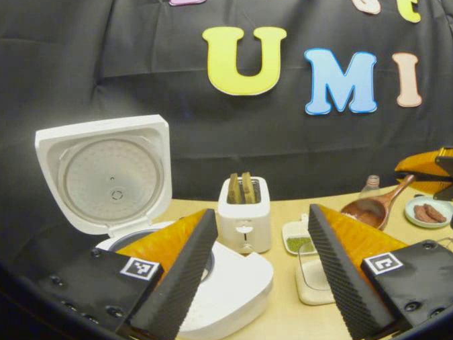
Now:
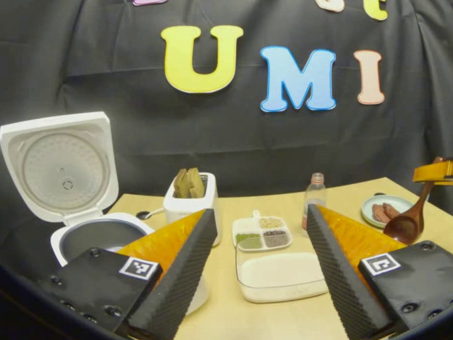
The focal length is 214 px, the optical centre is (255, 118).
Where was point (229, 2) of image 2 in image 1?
[270, 3]
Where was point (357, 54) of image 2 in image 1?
[395, 57]
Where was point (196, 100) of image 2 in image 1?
[240, 102]
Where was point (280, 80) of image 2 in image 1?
[324, 83]
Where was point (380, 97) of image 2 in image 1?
[417, 100]
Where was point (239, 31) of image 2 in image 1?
[282, 33]
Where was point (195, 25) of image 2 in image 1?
[237, 26]
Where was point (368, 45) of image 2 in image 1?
[405, 47]
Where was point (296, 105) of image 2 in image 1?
[340, 108]
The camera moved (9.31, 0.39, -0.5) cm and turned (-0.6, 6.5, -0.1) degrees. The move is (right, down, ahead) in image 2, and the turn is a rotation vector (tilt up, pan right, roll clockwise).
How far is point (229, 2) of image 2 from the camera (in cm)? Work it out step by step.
Same point in image 1: (270, 3)
Lens distortion: too large to triangulate
Depth ≈ 85.4 cm
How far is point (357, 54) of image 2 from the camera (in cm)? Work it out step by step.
Same point in image 1: (395, 57)
Lens distortion: too large to triangulate
Depth ≈ 93.1 cm
